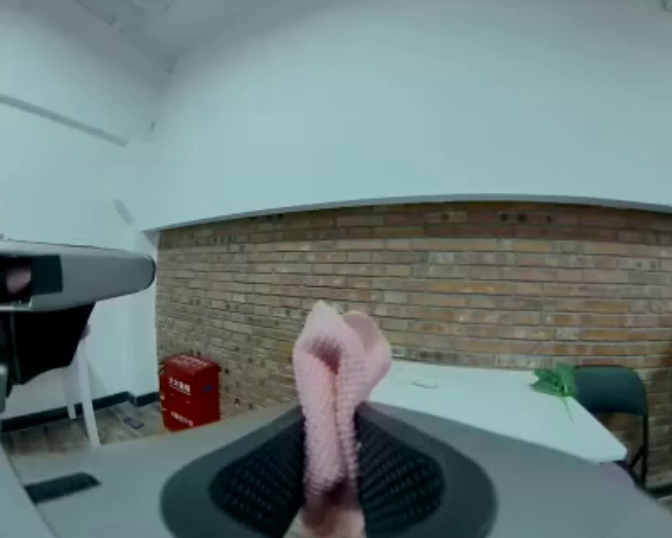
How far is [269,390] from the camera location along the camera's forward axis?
127.9 cm

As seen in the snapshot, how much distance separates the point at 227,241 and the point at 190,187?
431mm

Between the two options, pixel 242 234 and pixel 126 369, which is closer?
pixel 242 234

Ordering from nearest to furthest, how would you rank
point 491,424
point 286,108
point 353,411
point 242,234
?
point 353,411 < point 491,424 < point 286,108 < point 242,234

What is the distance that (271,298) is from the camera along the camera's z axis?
4.288 feet

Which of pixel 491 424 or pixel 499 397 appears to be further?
pixel 499 397

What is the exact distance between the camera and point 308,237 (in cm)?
124.4

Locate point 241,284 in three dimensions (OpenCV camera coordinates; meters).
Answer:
(-0.544, 0.090, 1.395)

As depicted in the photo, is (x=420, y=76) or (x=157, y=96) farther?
(x=157, y=96)

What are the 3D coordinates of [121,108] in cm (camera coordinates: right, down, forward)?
(-172.3, -131.3, 148.0)

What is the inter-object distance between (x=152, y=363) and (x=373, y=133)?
7.402 ft

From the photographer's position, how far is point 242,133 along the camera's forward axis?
4.196ft

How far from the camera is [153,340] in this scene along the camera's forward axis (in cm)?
174.7

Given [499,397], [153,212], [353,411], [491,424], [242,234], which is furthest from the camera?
[153,212]

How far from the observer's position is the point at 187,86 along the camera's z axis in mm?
1583

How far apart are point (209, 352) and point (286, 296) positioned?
715 millimetres

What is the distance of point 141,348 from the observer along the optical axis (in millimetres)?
1667

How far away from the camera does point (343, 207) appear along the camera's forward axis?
46.35 inches

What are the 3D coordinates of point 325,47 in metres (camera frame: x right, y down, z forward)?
(-0.056, -1.190, 1.116)

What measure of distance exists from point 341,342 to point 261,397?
145.3 cm

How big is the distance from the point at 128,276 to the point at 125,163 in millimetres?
2282

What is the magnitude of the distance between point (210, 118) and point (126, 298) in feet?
4.85

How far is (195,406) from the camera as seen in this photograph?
1271 mm
